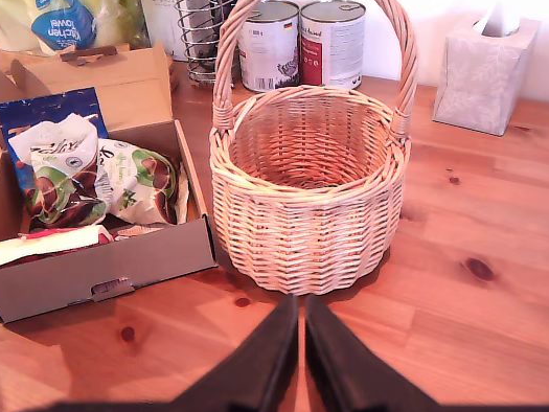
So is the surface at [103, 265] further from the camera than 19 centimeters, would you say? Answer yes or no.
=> yes
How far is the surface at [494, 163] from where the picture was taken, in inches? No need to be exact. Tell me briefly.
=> From the lens, the surface at [494, 163] is about 23 inches away.
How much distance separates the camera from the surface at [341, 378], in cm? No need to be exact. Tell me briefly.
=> Relative to the camera, the surface at [341, 378] sits at a depth of 9 centimeters.
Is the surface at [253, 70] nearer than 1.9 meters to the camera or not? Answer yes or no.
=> yes
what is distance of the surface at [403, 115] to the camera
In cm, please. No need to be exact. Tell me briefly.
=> From the lens, the surface at [403, 115] is about 39 centimeters away.
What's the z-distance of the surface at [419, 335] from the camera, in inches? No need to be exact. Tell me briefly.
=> Along the camera's viewing axis, the surface at [419, 335] is 16 inches out.
